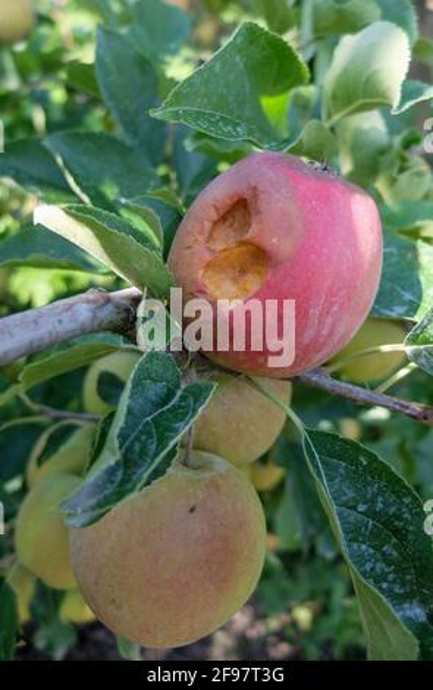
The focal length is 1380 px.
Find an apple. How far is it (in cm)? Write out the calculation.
Pixel: (281, 259)
Edges: (239, 162), (322, 361)
Span in pixels = √((322 − 239)² + (361 − 162)²) = 216 px
Physical span ≈ 7.3 cm
Distance = focal length × physical span / span in pixels = 1380 × 7.3 / 216 = 46.6 cm
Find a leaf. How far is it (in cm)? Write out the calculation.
Pixel: (138, 436)
Edges: (79, 526), (179, 373)
Span in pixels = √((179 − 79)² + (526 − 373)²) = 183 px
Physical span ≈ 5.6 cm
Distance = focal length × physical span / span in pixels = 1380 × 5.6 / 183 = 42.2 cm
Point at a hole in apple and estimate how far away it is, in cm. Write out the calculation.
Pixel: (235, 272)
Edges: (206, 288), (266, 256)
Span in pixels = √((266 − 206)² + (288 − 256)²) = 68 px
Physical span ≈ 2.3 cm
Distance = focal length × physical span / span in pixels = 1380 × 2.3 / 68 = 46.7 cm
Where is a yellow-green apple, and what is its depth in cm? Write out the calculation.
Pixel: (173, 554)
Edges: (97, 617), (253, 489)
Span in pixels = √((253 − 97)² + (617 − 489)²) = 202 px
Physical span ≈ 7.2 cm
Distance = focal length × physical span / span in pixels = 1380 × 7.2 / 202 = 49.2 cm
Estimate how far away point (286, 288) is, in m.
0.453
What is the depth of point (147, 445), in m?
0.418
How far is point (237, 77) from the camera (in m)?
0.528
